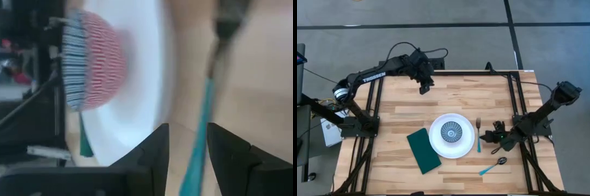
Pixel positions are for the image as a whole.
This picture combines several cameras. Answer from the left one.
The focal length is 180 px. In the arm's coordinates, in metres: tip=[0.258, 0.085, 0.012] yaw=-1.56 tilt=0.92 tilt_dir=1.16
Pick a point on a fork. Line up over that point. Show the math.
Fork: pixel (202, 122)
Going straight down, the gripper lands at: (221, 122)
Offset right in the image: about -0.018 m
Offset up in the image: about -0.002 m
Image right, in the arm's axes = (cos(yaw), sin(yaw)) = (cos(-1.56), sin(-1.56)) = (0.011, -1.000)
Image up, in the arm's axes = (-sin(yaw), cos(yaw)) = (1.000, 0.011)
Move = offset right * image right + offset up * image up = -0.018 * (0.011, -1.000) + (-0.002) * (1.000, 0.011) = (-0.002, 0.018) m
Target = tip + move = (0.258, 0.085) + (-0.002, 0.018) = (0.256, 0.103) m
Length of the move = sqrt((-0.002)^2 + 0.018^2) = 0.018 m
Lined up before the move (within 0.02 m)? 0.018 < 0.02, so yes
